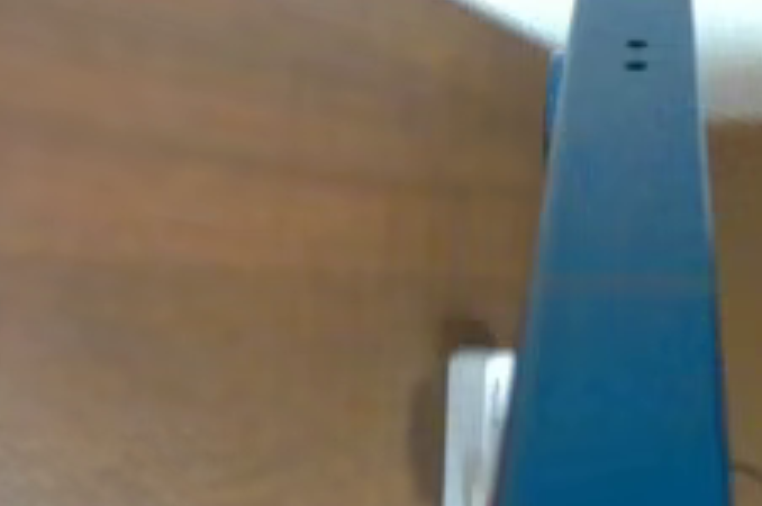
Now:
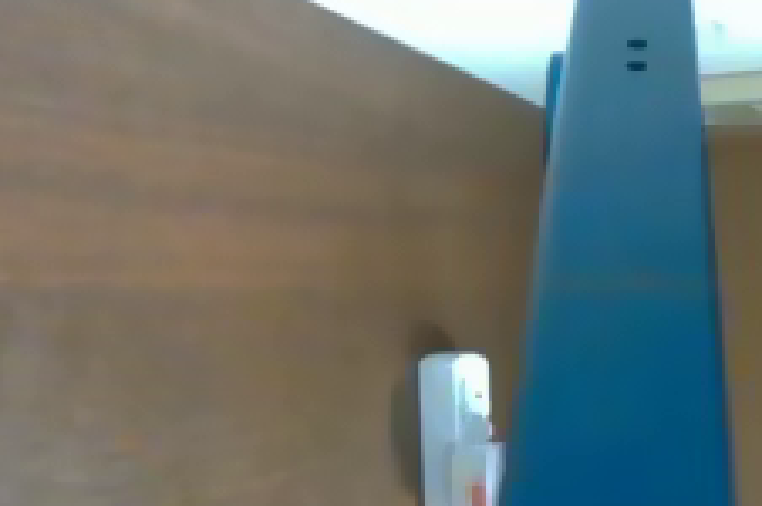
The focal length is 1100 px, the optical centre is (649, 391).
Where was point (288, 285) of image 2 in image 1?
[293, 262]
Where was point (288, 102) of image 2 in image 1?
[311, 50]
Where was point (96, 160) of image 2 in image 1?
[45, 97]
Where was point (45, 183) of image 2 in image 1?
out of view
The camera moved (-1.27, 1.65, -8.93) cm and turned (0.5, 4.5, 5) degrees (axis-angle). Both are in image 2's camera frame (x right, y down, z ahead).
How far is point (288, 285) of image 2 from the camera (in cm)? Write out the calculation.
In image 1: (293, 262)
Lens distortion: small
With the camera's turn undone = (293, 262) rotated by (-0.5, -4.5, -5) degrees = (185, 304)
Parallax in x = 185 − 288 = -103 px
Pixels from centre = 185 − 649 = -464 px
Depth = (focal length × move right − pixels from centre × move ahead) ÷ parallax = (1100 × (-1.27) − (-464) × (-8.93)) ÷ (-103) = (-1397 − 4143.52) ÷ (-103) = -5540.52 ÷ (-103) = 53.8 cm
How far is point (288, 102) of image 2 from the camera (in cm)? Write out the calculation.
In image 1: (311, 50)
Lens distortion: small
With the camera's turn undone = (311, 50) rotated by (-0.5, -4.5, -5) degrees = (186, 86)
Parallax in x = 186 − 288 = -102 px
Pixels from centre = 186 − 649 = -463 px
Depth = (focal length × move right − pixels from centre × move ahead) ÷ parallax = (1100 × (-1.27) − (-463) × (-8.93)) ÷ (-102) = (-1397 − 4134.59) ÷ (-102) = -5531.59 ÷ (-102) = 54.2 cm
